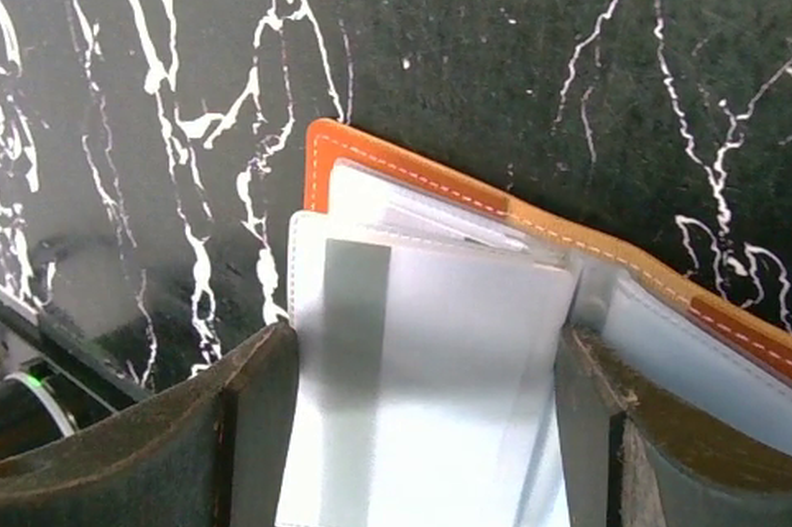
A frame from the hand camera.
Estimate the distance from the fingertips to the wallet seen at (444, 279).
0.6 inches.

